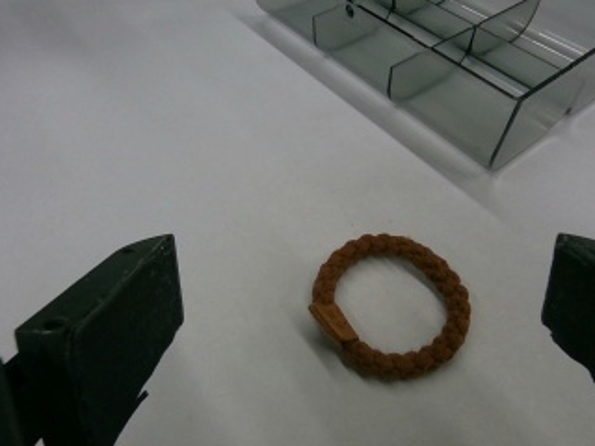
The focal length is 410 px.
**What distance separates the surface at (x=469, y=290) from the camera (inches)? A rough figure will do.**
It's 6 in away.

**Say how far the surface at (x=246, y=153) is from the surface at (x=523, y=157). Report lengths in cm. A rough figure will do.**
Roughly 13 cm in a straight line.

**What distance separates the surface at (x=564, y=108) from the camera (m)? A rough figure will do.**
0.17 m from the camera.

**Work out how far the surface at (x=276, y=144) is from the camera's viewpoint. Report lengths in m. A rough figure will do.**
Its depth is about 0.19 m.

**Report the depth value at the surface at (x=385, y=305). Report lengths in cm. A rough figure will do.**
Approximately 14 cm.

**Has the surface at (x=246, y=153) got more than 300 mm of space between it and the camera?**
no

